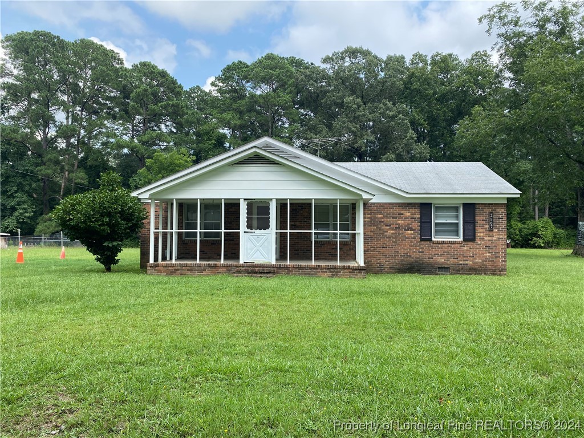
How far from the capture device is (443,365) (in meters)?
3.97

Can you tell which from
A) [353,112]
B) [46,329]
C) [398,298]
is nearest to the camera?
[46,329]

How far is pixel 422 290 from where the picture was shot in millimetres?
8562

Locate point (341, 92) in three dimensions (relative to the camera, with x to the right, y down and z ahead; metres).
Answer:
(4.62, -11.83, 34.34)

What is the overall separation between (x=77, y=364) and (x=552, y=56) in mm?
24246

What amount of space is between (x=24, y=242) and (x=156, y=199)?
23022 millimetres

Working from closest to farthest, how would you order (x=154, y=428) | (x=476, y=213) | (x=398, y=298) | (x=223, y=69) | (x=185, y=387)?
1. (x=154, y=428)
2. (x=185, y=387)
3. (x=398, y=298)
4. (x=476, y=213)
5. (x=223, y=69)

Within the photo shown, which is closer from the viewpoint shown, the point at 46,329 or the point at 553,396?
the point at 553,396

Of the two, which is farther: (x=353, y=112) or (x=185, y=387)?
(x=353, y=112)

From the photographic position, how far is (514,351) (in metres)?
4.45

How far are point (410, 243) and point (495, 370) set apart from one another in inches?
353

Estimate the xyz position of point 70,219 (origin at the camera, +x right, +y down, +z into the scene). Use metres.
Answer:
(-6.69, 0.03, 11.08)

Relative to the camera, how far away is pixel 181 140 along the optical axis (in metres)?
35.0

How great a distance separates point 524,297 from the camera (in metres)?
7.68

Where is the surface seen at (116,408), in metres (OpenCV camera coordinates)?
(-1.50, 1.61, 3.12)

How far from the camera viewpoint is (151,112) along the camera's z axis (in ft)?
119

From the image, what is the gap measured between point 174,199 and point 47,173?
29.0 meters

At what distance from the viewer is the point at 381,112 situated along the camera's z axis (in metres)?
32.3

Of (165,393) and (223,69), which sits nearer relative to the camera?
(165,393)

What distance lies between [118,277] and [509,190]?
1251 cm

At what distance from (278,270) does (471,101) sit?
31.6m

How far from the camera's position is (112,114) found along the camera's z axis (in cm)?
3759

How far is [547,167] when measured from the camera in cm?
2030
